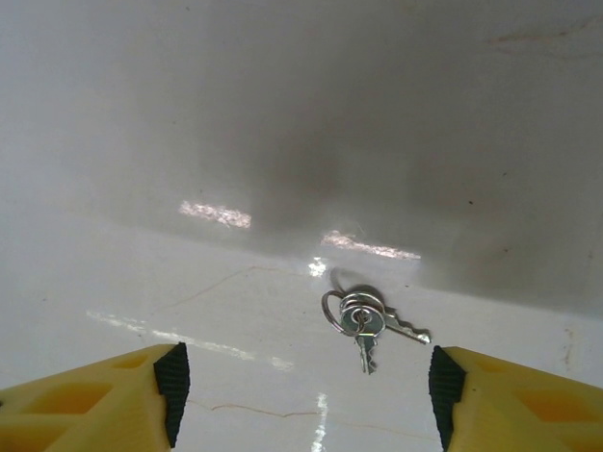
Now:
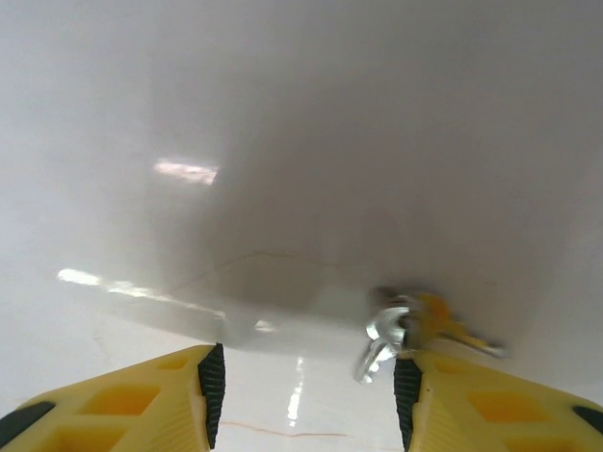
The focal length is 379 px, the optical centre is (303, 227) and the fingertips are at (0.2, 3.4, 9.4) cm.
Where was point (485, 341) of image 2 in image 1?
[414, 331]
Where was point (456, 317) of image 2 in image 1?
[388, 311]
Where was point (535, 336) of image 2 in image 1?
[446, 325]
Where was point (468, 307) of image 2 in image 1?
[396, 304]
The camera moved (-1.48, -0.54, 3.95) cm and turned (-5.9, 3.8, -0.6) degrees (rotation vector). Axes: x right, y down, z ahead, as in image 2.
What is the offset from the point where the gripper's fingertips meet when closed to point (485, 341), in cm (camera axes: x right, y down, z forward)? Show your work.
Match in image 1: (414, 331)
Lens distortion: small
Without the rotation = (414, 331) rotated by (5.9, -3.8, 0.6) degrees = (384, 290)
Disparity in x = 384 - 485 = -101 px
Pixels from centre = 384 - 303 = 81 px
Depth = (focal length · move right - pixels from centre · move ahead) / disparity = (379 · (-1.48) - 81 · 3.95) / (-101) = (-560.92 - 319.95) / (-101) = -880.87 / (-101) = 8.7 cm
Right of the camera = (x - centre x) · depth / focal length = (485 - 303) · 8.7 / 379 = 4.2 cm
Down from the camera = (y - centre y) · depth / focal length = (341 - 227) · 8.7 / 379 = 2.6 cm
Offset = (right, down, depth) - fingertips = (4.2, 2.6, 8.7) - (0.2, 3.4, 9.4) = (4.0, -0.8, -0.7) cm
Would the fingertips close on that exact spot? maybe
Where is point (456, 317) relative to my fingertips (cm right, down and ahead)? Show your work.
Match in image 1: (388, 311)
Lens distortion: small
Without the rotation = (388, 311) rotated by (5.9, -3.8, 0.6) degrees = (360, 271)
Disparity in x = 360 - 456 = -96 px
Pixels from centre = 360 - 303 = 57 px
Depth = (focal length · move right - pixels from centre · move ahead) / disparity = (379 · (-1.48) - 57 · 3.95) / (-96) = (-560.92 - 225.15) / (-96) = -786.07 / (-96) = 8.2 cm
Right of the camera = (x - centre x) · depth / focal length = (456 - 303) · 8.2 / 379 = 3.3 cm
Down from the camera = (y - centre y) · depth / focal length = (317 - 227) · 8.2 / 379 = 1.9 cm
Offset = (right, down, depth) - fingertips = (3.3, 1.9, 8.2) - (0.2, 3.4, 9.4) = (3.1, -1.5, -1.2) cm
Would the fingertips close on that exact spot? no
